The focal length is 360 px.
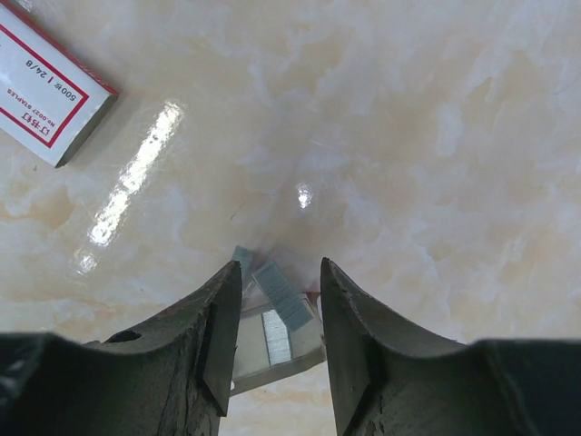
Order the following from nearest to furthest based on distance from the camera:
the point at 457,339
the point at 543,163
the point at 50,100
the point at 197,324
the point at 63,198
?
the point at 197,324 → the point at 50,100 → the point at 63,198 → the point at 543,163 → the point at 457,339

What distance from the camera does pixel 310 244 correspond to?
178 millimetres

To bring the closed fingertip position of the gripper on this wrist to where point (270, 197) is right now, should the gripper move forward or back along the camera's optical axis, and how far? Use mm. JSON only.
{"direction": "forward", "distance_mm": 20}

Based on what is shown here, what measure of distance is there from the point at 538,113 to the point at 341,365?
6.51 inches

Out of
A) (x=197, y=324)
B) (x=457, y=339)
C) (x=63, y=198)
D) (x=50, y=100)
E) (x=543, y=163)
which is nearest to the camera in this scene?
(x=197, y=324)

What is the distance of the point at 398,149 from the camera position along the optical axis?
17.1 cm

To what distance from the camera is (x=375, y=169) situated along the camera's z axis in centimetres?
17.2

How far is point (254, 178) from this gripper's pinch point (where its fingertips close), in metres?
0.045

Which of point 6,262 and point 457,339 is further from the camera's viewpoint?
point 457,339

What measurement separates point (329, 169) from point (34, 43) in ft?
0.412

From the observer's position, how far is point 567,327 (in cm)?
21.4

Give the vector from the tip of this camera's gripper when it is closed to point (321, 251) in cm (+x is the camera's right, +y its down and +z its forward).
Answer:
(1.9, -0.5, 3.0)

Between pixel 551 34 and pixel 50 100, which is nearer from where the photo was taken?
pixel 50 100

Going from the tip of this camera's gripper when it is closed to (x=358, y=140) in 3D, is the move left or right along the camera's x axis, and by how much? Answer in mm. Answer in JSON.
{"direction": "right", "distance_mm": 35}

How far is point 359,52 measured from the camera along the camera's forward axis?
6.17 inches

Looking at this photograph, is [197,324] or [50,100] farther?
[50,100]

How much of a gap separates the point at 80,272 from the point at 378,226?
0.477 ft

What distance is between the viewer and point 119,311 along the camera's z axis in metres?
0.174

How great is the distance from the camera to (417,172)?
0.175 meters

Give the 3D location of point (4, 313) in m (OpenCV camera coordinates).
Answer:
(-0.135, 0.044, 0.166)

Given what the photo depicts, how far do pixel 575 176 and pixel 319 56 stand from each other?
0.495 ft

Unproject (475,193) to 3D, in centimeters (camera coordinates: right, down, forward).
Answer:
(9.5, -1.4, 18.2)

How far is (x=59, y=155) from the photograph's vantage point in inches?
5.52

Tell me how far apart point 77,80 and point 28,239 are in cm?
7.7

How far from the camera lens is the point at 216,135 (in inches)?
6.22

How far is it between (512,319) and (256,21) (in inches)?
8.30

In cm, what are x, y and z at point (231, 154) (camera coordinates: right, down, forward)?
(-2.6, -3.0, 16.1)
